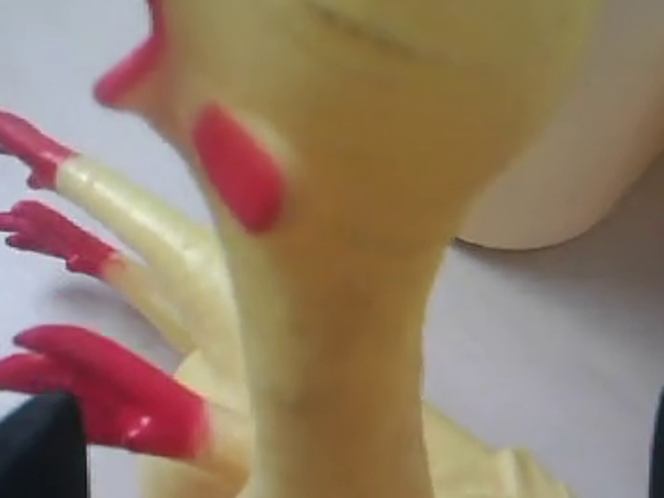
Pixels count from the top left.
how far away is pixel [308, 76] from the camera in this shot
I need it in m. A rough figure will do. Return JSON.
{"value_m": 0.08}
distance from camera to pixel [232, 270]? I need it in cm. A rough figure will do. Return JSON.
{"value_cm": 11}
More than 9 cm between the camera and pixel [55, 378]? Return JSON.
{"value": true}
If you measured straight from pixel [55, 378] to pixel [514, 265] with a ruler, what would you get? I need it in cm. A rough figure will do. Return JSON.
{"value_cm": 18}
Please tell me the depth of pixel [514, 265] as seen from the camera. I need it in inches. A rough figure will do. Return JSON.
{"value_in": 13}
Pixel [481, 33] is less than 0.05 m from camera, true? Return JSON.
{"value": false}
